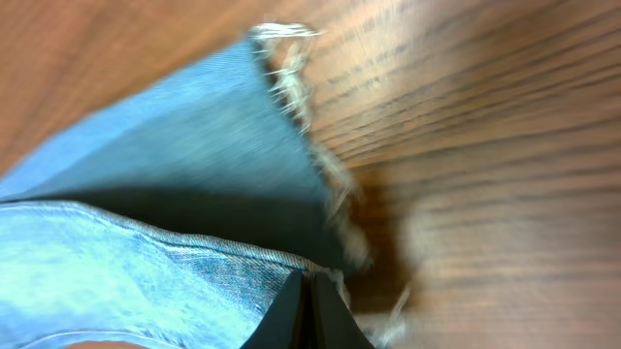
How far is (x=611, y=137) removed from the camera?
0.107 meters

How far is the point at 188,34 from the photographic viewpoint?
148mm

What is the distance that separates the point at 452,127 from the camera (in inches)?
4.90

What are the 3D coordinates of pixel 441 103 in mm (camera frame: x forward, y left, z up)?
(122, -52, 27)

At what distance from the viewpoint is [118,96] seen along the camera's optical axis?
0.182 meters

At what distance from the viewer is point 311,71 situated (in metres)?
0.135

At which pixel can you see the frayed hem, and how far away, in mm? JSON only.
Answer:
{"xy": [292, 89], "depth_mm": 142}

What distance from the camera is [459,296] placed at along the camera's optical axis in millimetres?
158

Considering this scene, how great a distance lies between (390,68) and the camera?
123 millimetres

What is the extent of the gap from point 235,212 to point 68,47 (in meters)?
0.136

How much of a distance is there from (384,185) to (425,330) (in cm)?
9.3

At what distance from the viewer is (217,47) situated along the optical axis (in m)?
0.146

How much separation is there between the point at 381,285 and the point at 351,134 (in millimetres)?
89

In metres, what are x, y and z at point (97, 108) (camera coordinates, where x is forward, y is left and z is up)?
(0.194, 0.130, 0.040)

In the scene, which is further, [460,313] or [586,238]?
[460,313]

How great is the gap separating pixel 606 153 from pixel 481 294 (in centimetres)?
8.2

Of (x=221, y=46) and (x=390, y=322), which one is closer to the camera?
(x=221, y=46)

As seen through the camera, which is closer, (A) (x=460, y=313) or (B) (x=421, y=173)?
(B) (x=421, y=173)
